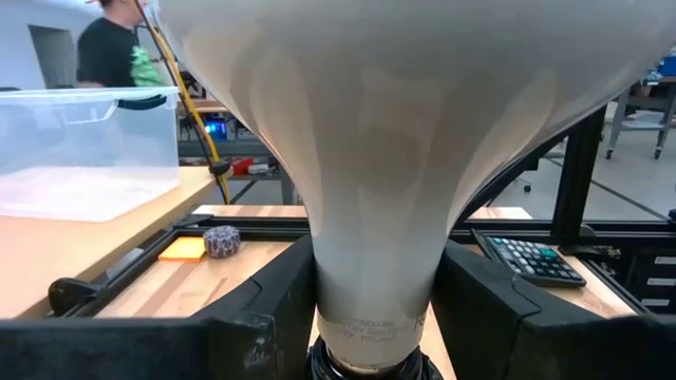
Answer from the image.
In this image, the depth of the spot at pixel column 78, row 95 is roughly 64.6 cm.
From the viewpoint of this photo, the spot at pixel column 304, row 238 is 10.3 cm away.
Between the spot at pixel column 148, row 322 and the spot at pixel column 111, row 158, the lens is nearest to the spot at pixel column 148, row 322.
The straight-line distance between the spot at pixel column 111, row 158 and the spot at pixel column 304, row 238 is 81.7 cm.
Checking the spot at pixel column 270, row 197 against the spot at pixel column 133, row 184, the farther from the camera turns out to be the spot at pixel column 270, row 197.
Measured from the camera, the spot at pixel column 6, row 114 is 68.1 cm away.
The spot at pixel column 6, row 114 lies at a distance from the spot at pixel column 133, row 184 of about 26.0 cm.
